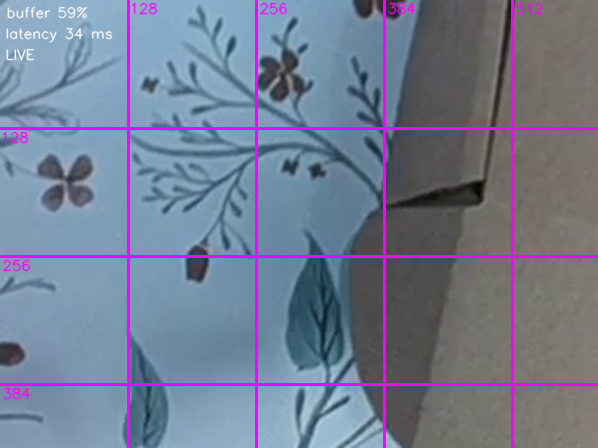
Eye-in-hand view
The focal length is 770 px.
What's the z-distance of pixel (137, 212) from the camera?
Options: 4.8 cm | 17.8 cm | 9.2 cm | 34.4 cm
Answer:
17.8 cm
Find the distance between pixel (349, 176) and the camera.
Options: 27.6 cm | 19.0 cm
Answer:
19.0 cm
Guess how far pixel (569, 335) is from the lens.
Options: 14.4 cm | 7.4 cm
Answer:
14.4 cm
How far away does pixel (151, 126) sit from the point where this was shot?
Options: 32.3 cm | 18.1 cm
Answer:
18.1 cm
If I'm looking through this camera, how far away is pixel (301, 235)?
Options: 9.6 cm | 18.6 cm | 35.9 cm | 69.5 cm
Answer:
18.6 cm
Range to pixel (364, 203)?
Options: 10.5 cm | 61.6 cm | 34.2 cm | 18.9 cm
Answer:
18.9 cm
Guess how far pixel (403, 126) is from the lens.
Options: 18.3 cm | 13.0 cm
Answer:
18.3 cm
